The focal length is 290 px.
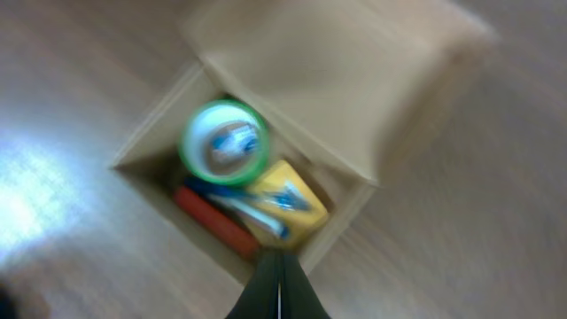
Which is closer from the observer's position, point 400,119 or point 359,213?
point 400,119

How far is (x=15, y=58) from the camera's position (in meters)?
0.401

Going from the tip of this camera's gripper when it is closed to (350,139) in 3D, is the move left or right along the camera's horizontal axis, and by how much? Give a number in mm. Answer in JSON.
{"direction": "right", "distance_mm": 59}

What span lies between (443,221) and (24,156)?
0.526 metres

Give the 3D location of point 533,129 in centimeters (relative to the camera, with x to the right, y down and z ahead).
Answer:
(29.5, -3.4, 33.2)

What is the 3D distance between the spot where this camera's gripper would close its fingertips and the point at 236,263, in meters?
0.198

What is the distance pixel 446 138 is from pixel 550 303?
199 mm

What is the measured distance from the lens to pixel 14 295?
1.119 feet

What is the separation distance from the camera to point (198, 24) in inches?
9.39

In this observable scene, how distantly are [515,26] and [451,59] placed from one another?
0.687 ft

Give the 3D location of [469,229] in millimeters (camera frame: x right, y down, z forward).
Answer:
(210, 79, 317)

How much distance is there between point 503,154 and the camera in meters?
0.329

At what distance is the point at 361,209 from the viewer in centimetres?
33.0

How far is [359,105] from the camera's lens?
246 mm

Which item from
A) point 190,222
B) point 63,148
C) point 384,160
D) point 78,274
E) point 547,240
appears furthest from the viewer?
point 63,148

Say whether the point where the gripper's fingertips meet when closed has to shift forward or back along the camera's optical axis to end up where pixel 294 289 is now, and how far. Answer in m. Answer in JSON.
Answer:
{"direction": "back", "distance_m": 0.028}

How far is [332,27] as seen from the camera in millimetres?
259

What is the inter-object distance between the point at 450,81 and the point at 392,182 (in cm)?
13.2

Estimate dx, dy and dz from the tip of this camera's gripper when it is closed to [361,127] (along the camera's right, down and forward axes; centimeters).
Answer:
(6.8, -6.1, 14.8)

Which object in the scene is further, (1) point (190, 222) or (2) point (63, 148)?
(2) point (63, 148)

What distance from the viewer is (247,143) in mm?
336

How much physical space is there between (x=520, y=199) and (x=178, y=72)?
1.438ft

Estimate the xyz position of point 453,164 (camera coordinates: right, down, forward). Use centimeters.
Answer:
(20.0, 0.7, 33.1)

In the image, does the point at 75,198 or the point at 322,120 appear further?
the point at 75,198

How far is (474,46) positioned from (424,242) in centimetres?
20.6

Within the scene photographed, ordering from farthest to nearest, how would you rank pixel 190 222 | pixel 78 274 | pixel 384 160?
pixel 78 274 > pixel 190 222 > pixel 384 160

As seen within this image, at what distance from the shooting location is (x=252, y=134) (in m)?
0.336
